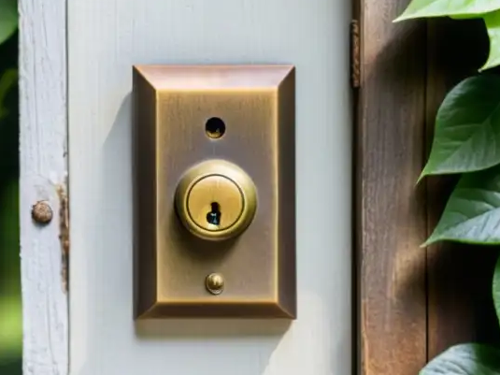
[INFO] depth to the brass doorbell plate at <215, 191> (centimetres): 46.8
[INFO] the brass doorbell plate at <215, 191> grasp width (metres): 0.069
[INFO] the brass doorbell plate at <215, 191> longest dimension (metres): 0.111
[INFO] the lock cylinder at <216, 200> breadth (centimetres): 3.5
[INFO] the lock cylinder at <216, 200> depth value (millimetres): 468
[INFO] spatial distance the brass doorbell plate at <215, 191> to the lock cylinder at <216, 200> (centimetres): 0.4
